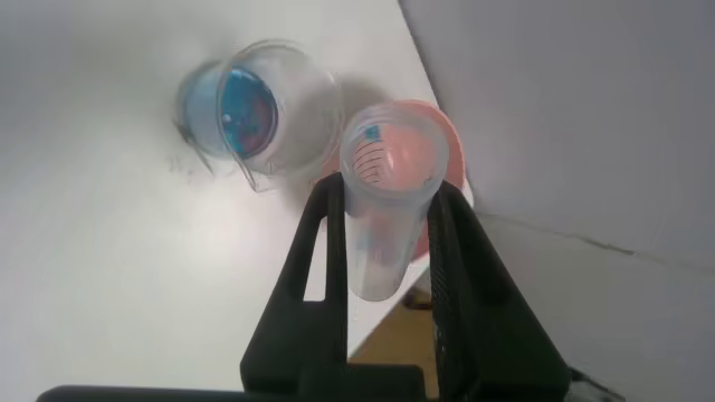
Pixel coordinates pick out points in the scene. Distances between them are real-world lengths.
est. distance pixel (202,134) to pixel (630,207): 38.5 centimeters
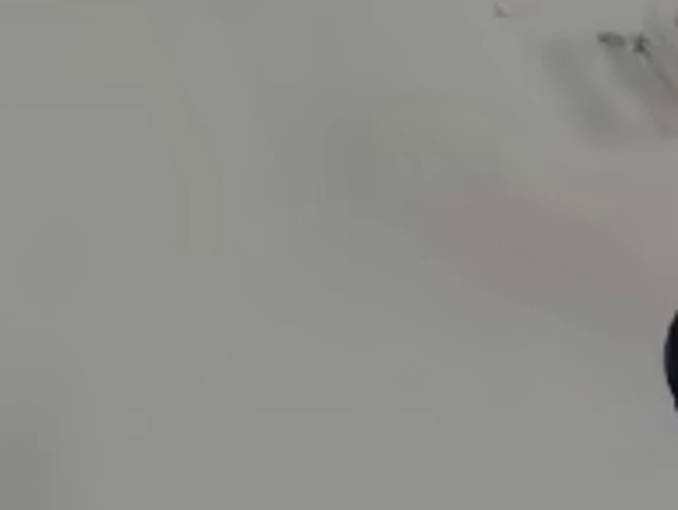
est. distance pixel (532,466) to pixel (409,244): 9.9 centimeters
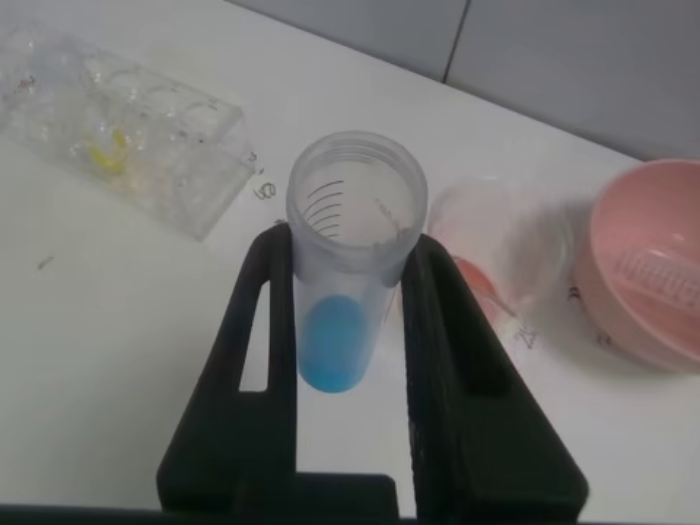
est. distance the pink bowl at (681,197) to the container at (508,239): 11.9 centimeters
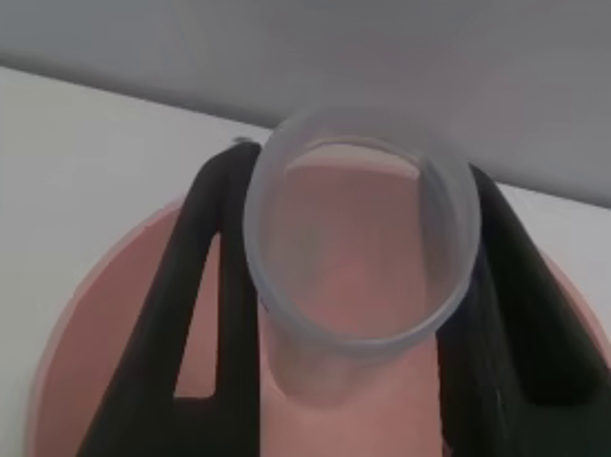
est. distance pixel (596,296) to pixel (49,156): 22.9 centimeters
